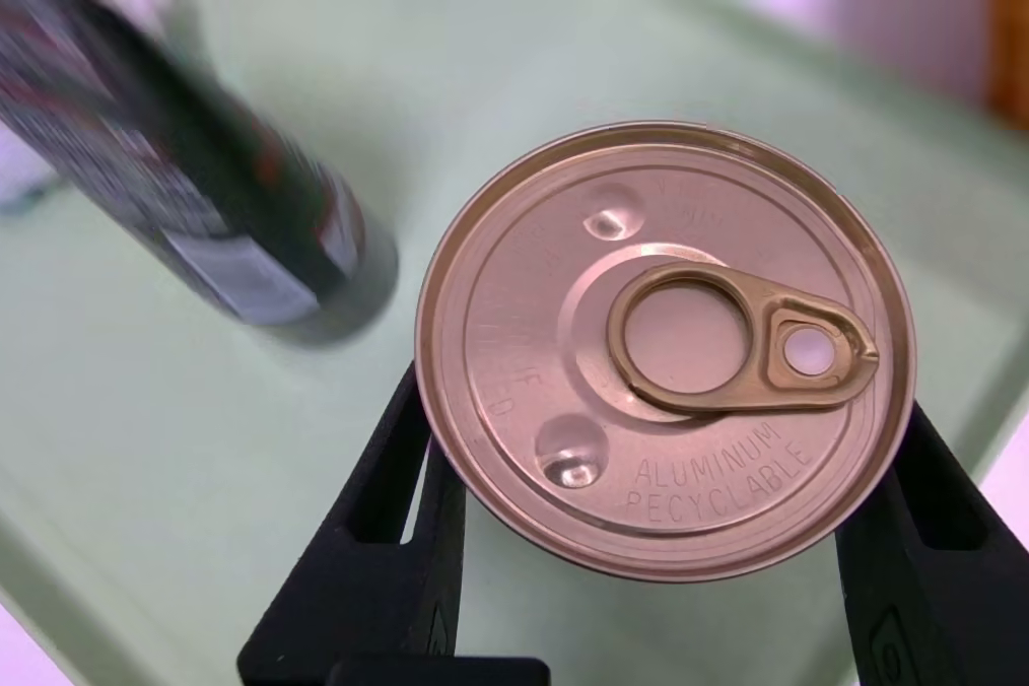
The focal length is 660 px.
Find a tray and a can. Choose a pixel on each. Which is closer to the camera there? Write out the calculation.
Tray: at (145, 434), depth ~ 19.8 cm
Can: at (664, 361), depth ~ 9.0 cm
Comparison: 9.0 < 19.8
Closer: can
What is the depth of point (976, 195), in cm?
18.8
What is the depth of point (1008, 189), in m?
0.185
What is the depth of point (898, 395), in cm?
9.1
